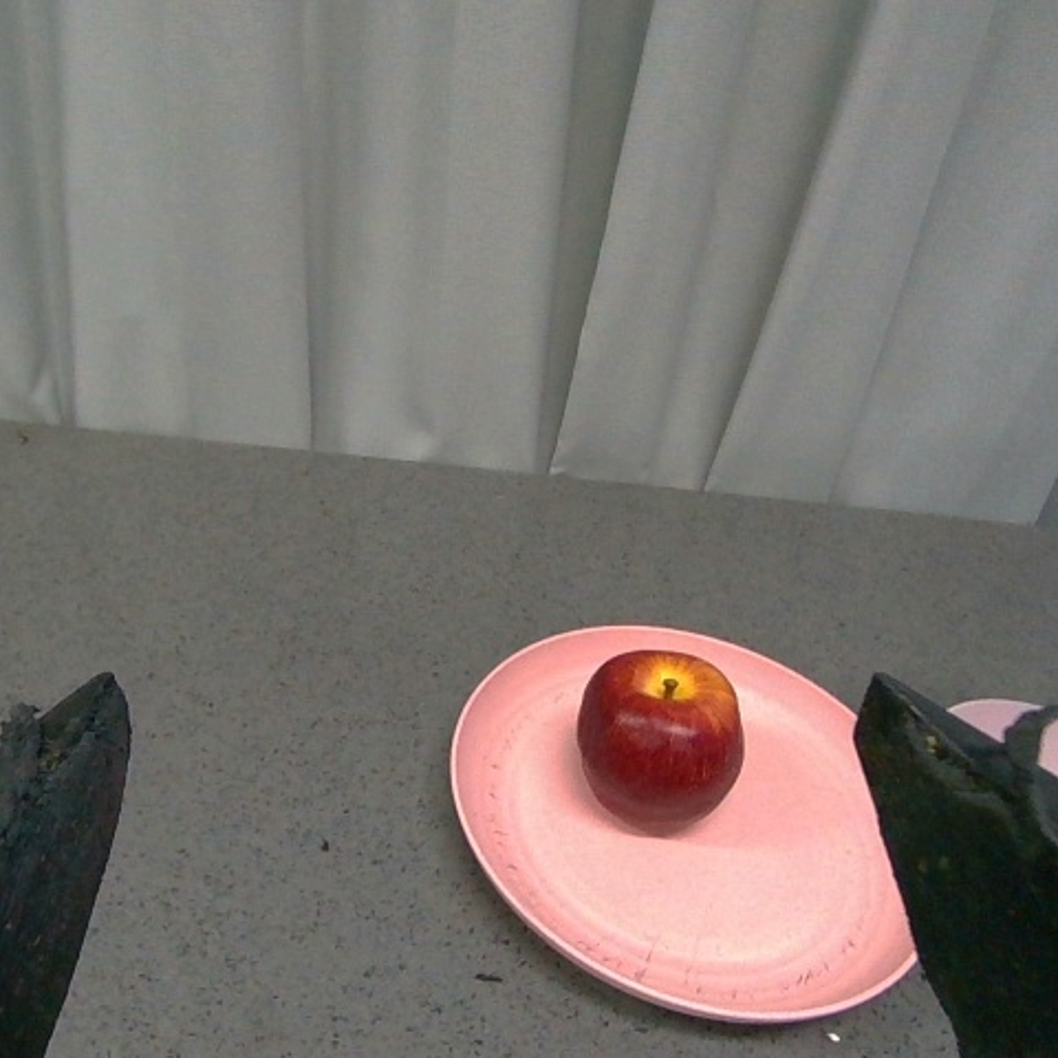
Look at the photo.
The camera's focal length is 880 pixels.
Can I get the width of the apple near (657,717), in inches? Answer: It's about 2.9 in across.
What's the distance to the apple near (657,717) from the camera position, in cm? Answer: The apple near (657,717) sits about 39.4 cm away.
